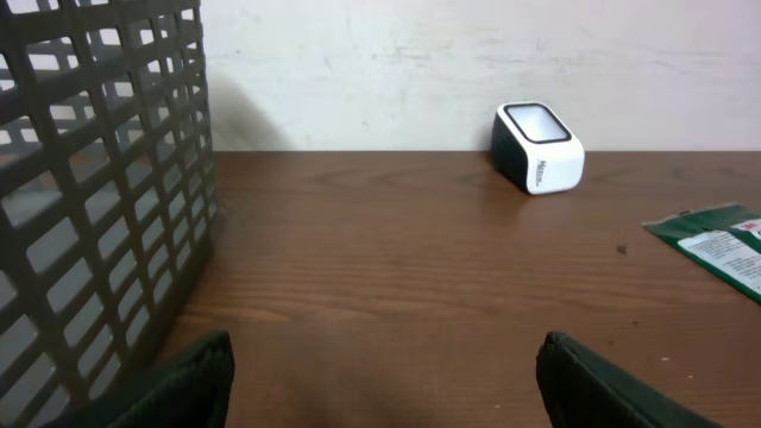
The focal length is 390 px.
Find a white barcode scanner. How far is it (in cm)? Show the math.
Pixel: (538, 150)
Edge pixels: (491, 148), (583, 148)
Span in the image = 583 - 491 = 92 px
True span ~ 12.0 cm
Depth = focal length * true span / span in the image = 390 * 12.0 / 92 = 50.9 cm
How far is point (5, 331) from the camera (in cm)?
14.3
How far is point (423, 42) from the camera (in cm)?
54.4
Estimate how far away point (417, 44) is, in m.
0.55
